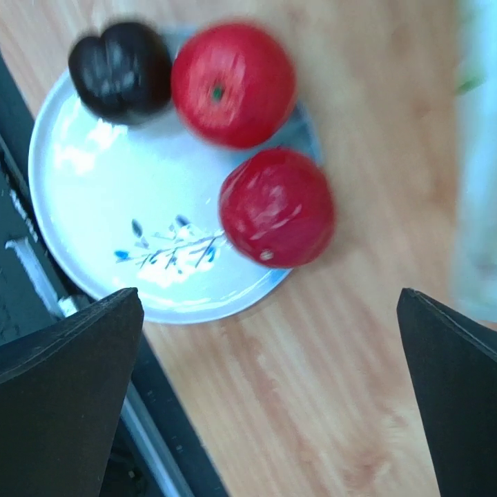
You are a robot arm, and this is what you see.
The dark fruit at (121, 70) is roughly 6 cm across.
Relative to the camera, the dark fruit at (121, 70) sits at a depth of 26 cm.
